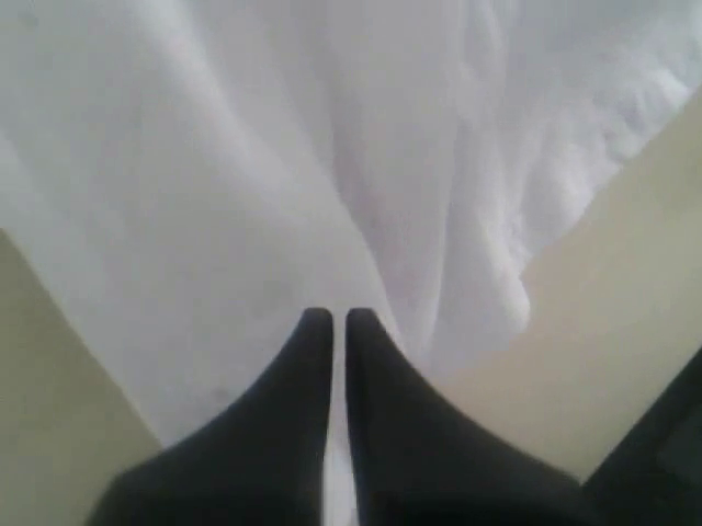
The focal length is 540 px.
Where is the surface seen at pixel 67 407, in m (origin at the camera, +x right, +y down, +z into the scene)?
(-0.074, 0.044, 0.143)

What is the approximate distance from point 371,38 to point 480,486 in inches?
5.30

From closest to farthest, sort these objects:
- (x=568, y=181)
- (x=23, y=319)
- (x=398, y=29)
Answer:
1. (x=23, y=319)
2. (x=398, y=29)
3. (x=568, y=181)

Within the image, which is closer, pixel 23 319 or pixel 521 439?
pixel 23 319

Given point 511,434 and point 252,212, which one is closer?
point 252,212

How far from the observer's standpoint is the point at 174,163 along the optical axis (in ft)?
0.477

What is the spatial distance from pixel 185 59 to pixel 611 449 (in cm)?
24.9

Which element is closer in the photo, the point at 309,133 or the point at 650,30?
the point at 309,133

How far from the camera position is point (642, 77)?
0.740 ft

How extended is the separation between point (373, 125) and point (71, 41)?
8.5 centimetres

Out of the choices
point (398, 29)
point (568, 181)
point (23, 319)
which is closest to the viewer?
point (23, 319)

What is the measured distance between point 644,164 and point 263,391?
0.211 m

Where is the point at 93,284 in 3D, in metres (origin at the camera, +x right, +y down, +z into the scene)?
(-0.066, 0.012, 0.141)

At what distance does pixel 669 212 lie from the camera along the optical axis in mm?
249

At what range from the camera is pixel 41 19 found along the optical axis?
0.125m

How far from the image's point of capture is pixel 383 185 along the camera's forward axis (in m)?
0.176

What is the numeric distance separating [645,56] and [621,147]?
0.038 meters

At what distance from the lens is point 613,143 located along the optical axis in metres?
0.224

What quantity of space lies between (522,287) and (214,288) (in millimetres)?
120

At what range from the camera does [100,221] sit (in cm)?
13.9

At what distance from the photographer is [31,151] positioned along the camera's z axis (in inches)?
5.13

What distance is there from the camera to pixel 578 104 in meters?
0.212

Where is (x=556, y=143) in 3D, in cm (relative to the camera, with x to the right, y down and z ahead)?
(8.0, -3.7, 21.1)
